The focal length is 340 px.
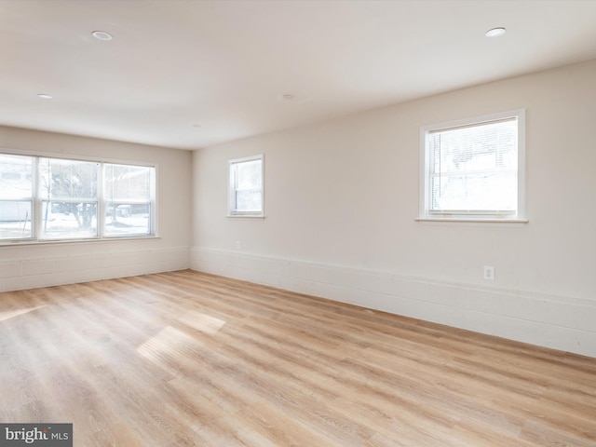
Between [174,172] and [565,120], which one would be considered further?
[174,172]

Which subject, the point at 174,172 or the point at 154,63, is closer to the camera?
the point at 154,63

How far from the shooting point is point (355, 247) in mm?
4605

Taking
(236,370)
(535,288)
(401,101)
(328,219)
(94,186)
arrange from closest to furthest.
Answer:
(236,370)
(535,288)
(401,101)
(328,219)
(94,186)

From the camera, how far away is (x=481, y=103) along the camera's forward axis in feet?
11.6

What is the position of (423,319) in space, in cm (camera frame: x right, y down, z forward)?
(142, 109, 391)

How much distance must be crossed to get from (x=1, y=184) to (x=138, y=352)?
13.6 ft

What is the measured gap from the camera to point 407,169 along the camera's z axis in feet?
13.4

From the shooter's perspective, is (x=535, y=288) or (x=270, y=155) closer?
(x=535, y=288)

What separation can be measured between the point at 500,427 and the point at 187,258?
646 cm

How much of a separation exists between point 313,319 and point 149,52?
3.06 metres

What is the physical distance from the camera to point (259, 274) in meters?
5.86

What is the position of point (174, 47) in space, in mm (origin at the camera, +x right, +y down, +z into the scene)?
(-982, -1404, 2744)

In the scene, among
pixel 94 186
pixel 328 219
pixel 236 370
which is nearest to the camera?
pixel 236 370

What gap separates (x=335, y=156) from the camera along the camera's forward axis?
15.8ft

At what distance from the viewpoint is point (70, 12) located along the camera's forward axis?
2.27m

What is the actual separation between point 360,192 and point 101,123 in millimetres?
3889

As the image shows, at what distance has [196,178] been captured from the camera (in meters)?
7.29

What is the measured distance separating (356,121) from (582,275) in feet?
9.63

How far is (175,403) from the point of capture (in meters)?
2.18

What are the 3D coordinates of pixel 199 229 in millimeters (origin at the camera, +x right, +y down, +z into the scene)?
(-2056, 127, 7219)

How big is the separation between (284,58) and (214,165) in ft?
13.7

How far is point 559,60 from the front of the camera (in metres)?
2.96
